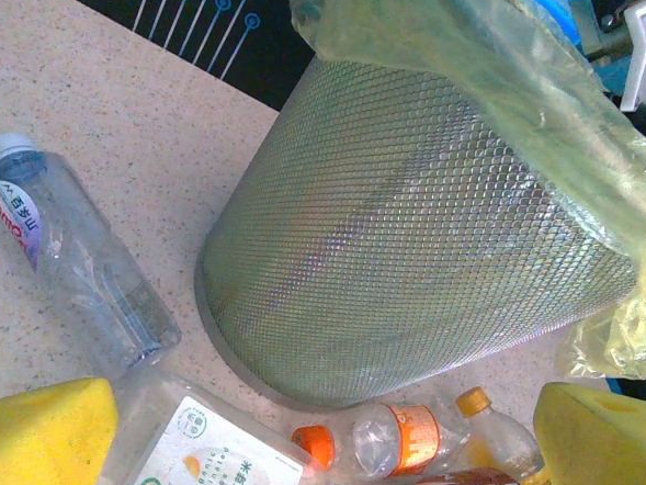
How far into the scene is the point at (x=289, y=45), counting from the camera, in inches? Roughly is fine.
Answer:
20 in.
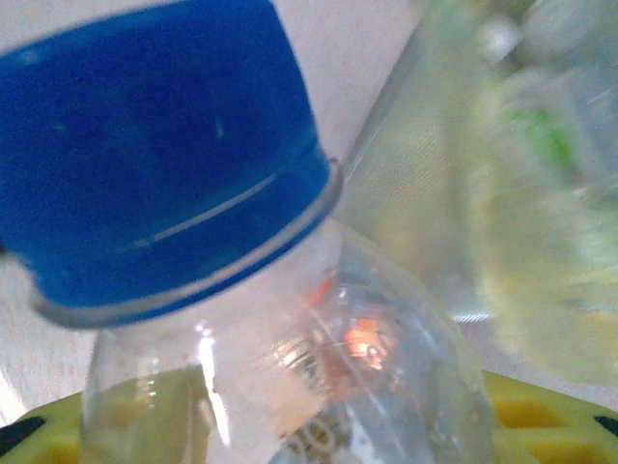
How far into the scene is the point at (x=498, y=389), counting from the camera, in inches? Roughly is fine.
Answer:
3 in.
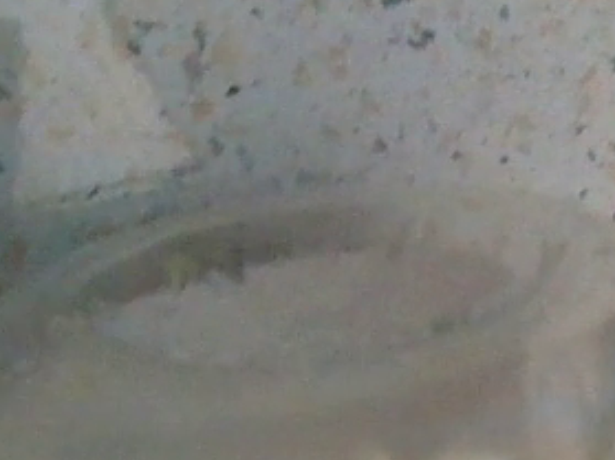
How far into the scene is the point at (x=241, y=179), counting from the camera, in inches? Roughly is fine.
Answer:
4 in.
